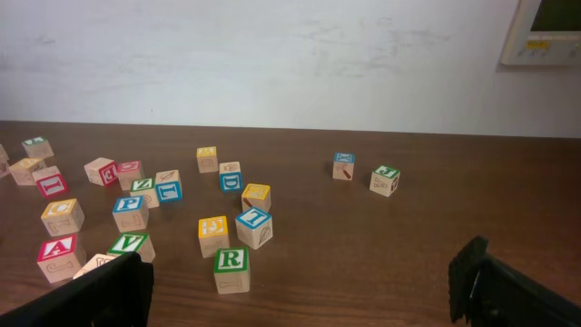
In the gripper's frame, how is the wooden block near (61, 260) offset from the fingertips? Left by 223 mm, down by 135 mm, forward by 147 mm
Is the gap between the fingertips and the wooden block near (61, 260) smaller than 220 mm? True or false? False
